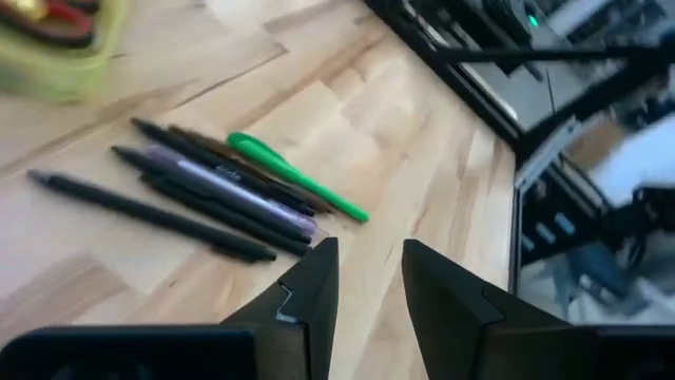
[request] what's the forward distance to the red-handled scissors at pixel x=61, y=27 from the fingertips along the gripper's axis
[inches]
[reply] 6.4 inches
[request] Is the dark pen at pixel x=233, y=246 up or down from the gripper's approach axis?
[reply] Down
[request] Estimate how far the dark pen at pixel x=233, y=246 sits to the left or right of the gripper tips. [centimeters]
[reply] Left: 8.1 centimeters
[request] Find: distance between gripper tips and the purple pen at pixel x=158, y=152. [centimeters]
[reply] 18.5 centimeters
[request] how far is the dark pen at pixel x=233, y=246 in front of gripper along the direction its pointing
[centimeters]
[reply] 10.2 centimeters
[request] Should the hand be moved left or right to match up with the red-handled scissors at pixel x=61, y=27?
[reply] Left
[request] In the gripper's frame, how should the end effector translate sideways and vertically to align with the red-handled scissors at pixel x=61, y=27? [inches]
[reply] Left: 8.1 inches; up: 3.3 inches
